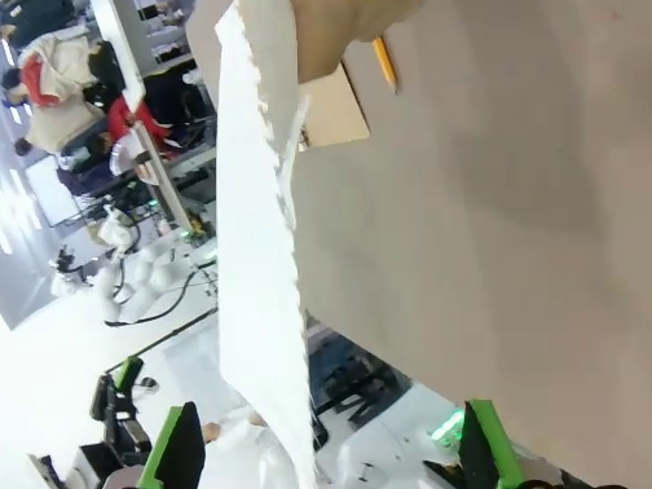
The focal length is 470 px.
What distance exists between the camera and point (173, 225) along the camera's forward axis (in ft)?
9.243

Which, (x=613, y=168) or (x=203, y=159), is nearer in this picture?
(x=613, y=168)

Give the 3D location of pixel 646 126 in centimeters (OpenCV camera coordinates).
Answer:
(15.8, -6.2, 19.2)

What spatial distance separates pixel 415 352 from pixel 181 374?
2.778 m

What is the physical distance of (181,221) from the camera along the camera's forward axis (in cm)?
228.5

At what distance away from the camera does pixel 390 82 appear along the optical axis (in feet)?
1.162

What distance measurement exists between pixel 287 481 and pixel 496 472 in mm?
770

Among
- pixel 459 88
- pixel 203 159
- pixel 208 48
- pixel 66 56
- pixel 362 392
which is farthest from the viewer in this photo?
pixel 362 392

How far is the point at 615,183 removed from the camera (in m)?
0.225

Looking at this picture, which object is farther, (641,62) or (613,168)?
(613,168)

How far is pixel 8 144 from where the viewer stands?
11.597 ft

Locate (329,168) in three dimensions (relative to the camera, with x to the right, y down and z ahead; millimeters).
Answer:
(3, -86, 533)

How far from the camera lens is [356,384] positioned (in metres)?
3.750

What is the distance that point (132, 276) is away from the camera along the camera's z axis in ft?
8.544

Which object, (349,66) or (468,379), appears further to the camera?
(468,379)

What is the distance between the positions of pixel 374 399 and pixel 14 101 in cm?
373.8

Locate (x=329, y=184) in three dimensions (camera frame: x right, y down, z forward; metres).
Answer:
(0.004, -0.071, 0.553)

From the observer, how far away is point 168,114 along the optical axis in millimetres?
3272

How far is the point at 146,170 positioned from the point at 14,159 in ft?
7.532

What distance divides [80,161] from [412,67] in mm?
3282

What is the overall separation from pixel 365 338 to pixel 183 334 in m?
2.609

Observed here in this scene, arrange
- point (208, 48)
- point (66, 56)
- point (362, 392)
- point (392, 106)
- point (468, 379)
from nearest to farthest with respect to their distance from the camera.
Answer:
point (392, 106) → point (468, 379) → point (208, 48) → point (66, 56) → point (362, 392)

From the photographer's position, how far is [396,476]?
2.569 feet
